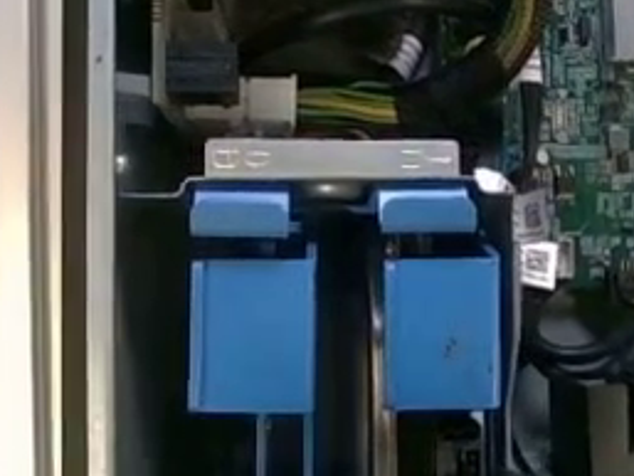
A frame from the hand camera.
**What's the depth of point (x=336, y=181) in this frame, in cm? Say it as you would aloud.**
Seventeen centimetres.

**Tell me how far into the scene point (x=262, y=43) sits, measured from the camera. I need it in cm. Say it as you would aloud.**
Twenty-three centimetres.

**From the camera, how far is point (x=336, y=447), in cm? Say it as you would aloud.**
Nineteen centimetres.

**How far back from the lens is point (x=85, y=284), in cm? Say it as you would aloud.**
Fifteen centimetres.

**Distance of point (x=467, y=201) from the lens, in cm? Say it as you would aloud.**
Sixteen centimetres.

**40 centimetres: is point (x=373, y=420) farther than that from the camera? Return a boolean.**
False

